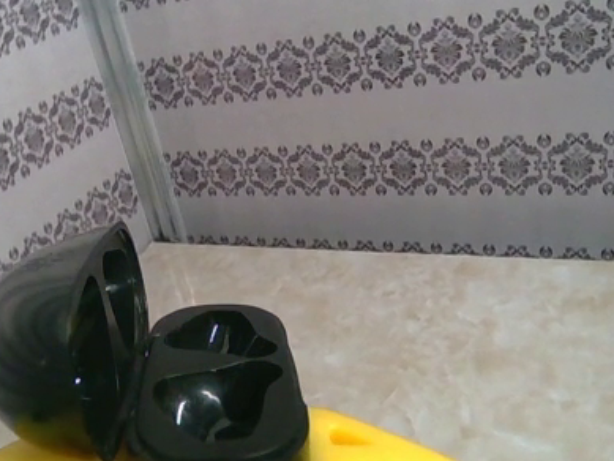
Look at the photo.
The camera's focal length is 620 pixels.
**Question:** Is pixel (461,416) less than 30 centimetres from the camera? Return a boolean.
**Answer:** False

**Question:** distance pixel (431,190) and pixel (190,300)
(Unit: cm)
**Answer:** It comes to 30.8 centimetres.

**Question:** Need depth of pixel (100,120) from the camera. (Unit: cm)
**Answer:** It's 79.3 centimetres away.

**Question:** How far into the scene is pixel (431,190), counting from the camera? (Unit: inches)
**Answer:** Depth: 29.4 inches.

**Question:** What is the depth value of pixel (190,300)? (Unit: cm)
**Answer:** That's 70.6 centimetres.

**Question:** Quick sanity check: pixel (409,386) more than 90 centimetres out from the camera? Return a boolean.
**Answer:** False

